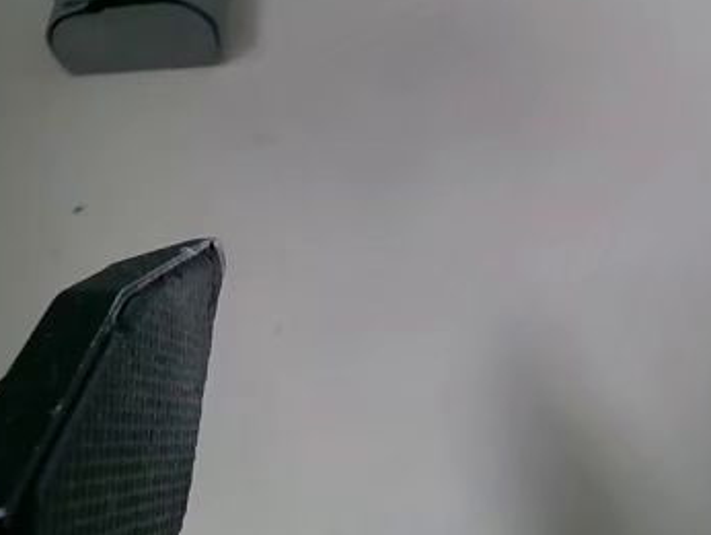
### what is the distance from camera to pixel (239, 77) minus the distance to pixel (461, 443)
A) 4 inches
B) 1 inch
C) 2 inches
A)

### Which has more distance from the camera: pixel (465, 340) or pixel (29, 87)?
A) pixel (465, 340)
B) pixel (29, 87)
B)

### Could you estimate how far pixel (188, 122) is from the camera?
A) 11 inches
B) 24 inches
C) 5 inches
D) 3 inches
A)

### In this picture, how far from the camera is pixel (562, 344)?
A) 22 inches
B) 36 inches
C) 9 inches
D) 14 inches
C)

### What's the depth to pixel (294, 60)?
A) 7 inches
B) 19 inches
C) 12 inches
C)

### What is the distance between pixel (562, 344) and pixel (465, 340), measured point to point?
A) 1 inch
B) 2 inches
C) 4 inches
A)

### How much distance lies between pixel (461, 443) and pixel (29, 87), point to point?
A) 4 inches
B) 8 inches
B)

### I want to know how far pixel (239, 77) is from pixel (188, 122). Roughly is fine.
1 inch

